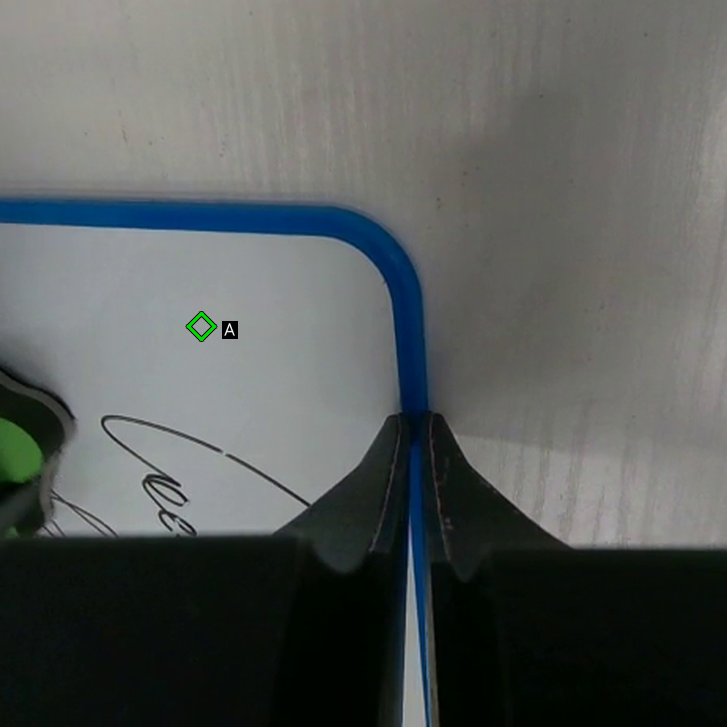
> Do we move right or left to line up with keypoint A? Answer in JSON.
{"estimate": "left"}
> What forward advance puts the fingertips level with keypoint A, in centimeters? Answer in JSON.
{"estimate_cm": 2.6}
